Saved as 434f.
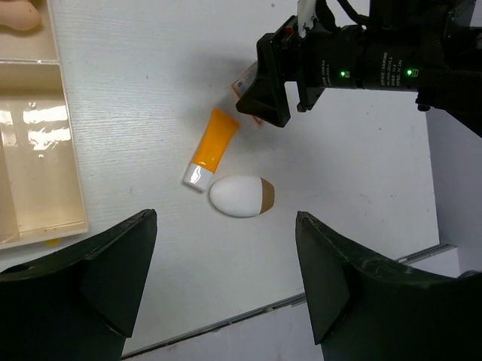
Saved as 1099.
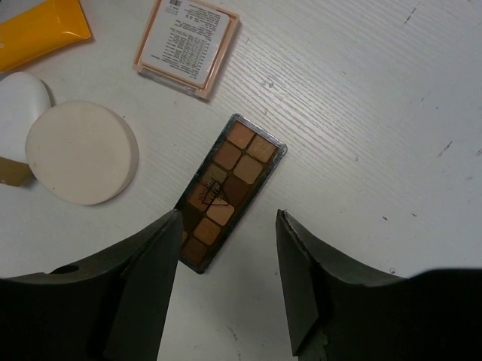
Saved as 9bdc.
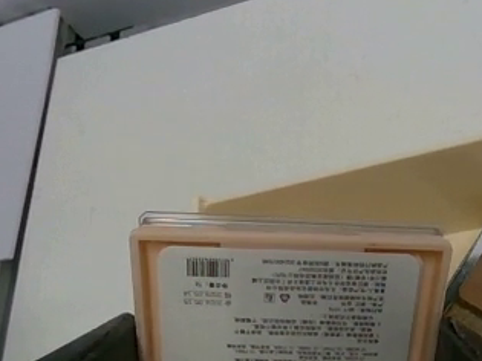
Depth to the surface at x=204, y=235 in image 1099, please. I'd estimate 25.0cm.
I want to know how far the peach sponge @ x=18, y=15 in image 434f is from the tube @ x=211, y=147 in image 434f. Approximately 25.1cm.
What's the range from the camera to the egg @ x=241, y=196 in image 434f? I'd say 42.0cm.
